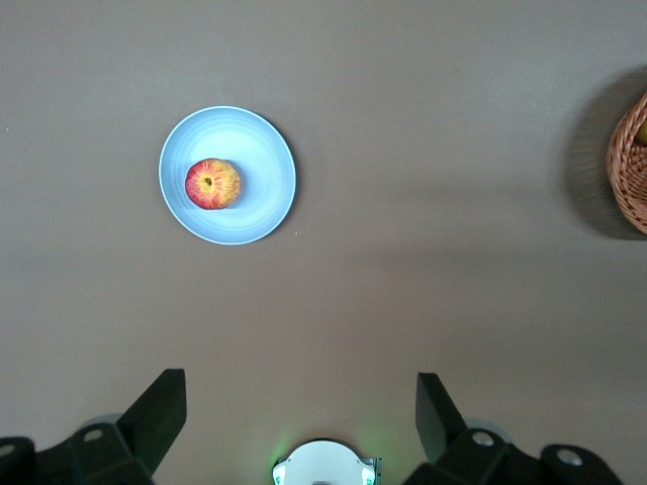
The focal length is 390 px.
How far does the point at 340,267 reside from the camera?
0.619 metres

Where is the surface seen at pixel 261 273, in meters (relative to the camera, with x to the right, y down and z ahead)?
(-0.104, 0.042, 0.626)

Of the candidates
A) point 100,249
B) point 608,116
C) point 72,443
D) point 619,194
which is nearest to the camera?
point 72,443

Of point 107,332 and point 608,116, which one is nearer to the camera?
point 608,116

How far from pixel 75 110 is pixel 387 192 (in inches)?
18.70

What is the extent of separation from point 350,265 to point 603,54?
45.6cm

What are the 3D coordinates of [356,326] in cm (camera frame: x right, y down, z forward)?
(4.9, 13.1, 64.4)

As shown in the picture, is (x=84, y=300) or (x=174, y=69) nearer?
(x=174, y=69)

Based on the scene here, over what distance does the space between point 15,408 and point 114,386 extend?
195 millimetres

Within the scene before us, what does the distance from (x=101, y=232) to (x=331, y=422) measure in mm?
500

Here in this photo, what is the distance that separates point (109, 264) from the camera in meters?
0.629

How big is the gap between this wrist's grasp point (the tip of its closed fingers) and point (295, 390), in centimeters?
54.9

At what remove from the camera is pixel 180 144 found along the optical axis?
1.861 feet

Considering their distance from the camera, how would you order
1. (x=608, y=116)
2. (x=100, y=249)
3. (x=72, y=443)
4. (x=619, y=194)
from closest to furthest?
(x=72, y=443) < (x=619, y=194) < (x=608, y=116) < (x=100, y=249)

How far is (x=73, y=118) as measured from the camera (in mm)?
572

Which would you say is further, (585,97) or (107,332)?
(107,332)

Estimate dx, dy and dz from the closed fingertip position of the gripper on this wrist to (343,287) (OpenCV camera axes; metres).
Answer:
(0.037, 0.002, 0.463)

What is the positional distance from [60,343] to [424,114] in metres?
0.704

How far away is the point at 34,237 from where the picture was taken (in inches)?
24.46

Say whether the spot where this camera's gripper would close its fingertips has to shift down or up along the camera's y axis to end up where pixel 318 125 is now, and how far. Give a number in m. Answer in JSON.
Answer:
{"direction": "up", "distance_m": 0.237}

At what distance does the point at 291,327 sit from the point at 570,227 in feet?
1.516

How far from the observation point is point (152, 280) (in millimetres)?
634

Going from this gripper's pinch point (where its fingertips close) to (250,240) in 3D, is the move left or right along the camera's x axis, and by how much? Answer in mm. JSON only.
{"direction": "left", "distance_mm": 104}

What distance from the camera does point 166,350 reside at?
2.186ft

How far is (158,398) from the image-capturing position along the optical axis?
12.7 centimetres

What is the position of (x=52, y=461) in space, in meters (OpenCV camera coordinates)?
(-0.072, 0.056, 0.102)

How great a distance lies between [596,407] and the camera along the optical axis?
66.8 centimetres
